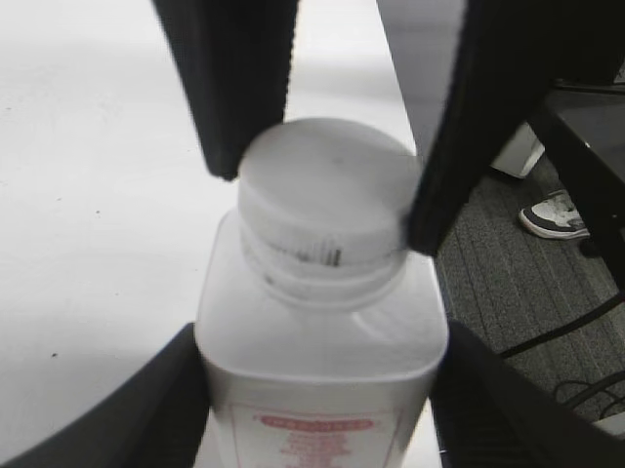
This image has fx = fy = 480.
Input: Does pointing the jaws straight at the cap require an upward or a downward shift in the gripper camera image?
Output: up
